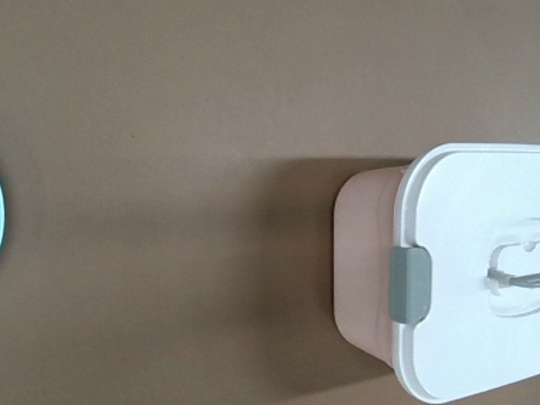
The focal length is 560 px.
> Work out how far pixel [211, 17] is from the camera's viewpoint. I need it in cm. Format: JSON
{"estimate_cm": 53.0}
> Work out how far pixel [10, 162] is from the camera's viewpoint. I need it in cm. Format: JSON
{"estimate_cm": 45.4}
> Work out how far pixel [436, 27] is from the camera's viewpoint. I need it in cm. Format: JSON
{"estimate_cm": 65.8}
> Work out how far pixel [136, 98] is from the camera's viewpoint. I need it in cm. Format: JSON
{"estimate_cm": 50.0}
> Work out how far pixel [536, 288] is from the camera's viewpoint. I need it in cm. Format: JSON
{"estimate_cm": 52.0}
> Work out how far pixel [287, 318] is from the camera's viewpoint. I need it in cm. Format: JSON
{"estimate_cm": 57.8}
